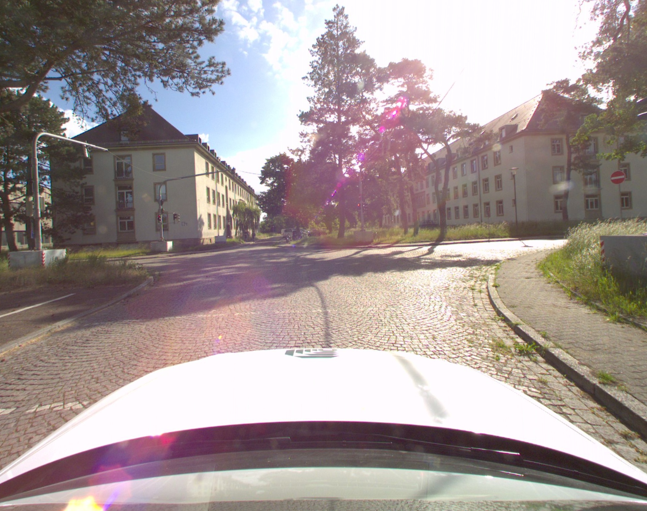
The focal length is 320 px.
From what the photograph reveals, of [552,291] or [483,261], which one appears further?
[483,261]

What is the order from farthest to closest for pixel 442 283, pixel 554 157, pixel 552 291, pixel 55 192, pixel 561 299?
pixel 554 157
pixel 55 192
pixel 442 283
pixel 552 291
pixel 561 299

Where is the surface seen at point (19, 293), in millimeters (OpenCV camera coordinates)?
(-8396, 1037, 8492)

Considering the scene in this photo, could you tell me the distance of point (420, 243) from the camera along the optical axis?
24.4 m

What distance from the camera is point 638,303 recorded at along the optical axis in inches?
188

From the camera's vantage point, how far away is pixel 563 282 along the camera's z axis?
6971 mm

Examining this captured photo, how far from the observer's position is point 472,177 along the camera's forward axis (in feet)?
170

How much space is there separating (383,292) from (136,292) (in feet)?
21.7

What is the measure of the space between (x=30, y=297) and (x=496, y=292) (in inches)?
439

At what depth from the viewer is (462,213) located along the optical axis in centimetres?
5563

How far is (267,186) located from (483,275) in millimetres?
43336

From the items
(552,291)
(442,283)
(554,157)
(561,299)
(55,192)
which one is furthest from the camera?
(554,157)

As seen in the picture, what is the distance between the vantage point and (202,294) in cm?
791

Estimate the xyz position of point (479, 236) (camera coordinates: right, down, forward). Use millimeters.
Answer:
(12248, -1541, 26135)

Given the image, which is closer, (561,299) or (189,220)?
(561,299)

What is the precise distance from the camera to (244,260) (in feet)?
55.5

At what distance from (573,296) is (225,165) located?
5711cm

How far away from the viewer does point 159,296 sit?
8007 mm

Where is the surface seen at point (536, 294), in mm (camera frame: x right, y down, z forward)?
(4060, 727, 6498)

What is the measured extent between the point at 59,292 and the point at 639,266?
12631 millimetres

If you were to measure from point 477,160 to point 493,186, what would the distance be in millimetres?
5779

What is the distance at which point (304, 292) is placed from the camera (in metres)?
7.67

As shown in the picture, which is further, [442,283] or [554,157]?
[554,157]
